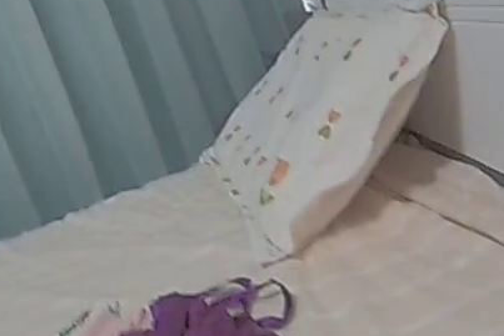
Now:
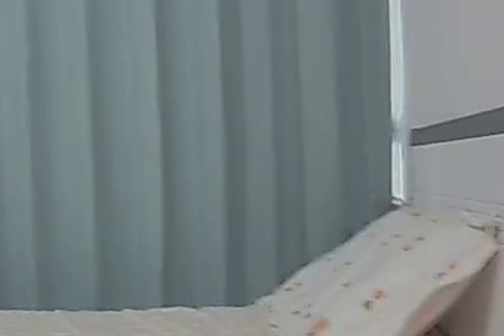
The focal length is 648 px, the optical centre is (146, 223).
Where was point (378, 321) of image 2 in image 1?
[342, 146]
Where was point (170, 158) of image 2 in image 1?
[56, 41]
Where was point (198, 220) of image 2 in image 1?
[108, 95]
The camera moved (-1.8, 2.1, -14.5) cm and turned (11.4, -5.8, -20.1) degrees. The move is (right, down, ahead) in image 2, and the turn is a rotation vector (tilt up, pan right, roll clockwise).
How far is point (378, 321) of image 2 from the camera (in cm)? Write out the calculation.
Match in image 1: (342, 146)
Lens distortion: too large to triangulate
Depth by eye ≈ 99.2 cm
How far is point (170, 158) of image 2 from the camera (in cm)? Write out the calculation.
Match in image 1: (56, 41)
Lens distortion: too large to triangulate
Depth by eye ≈ 201.1 cm
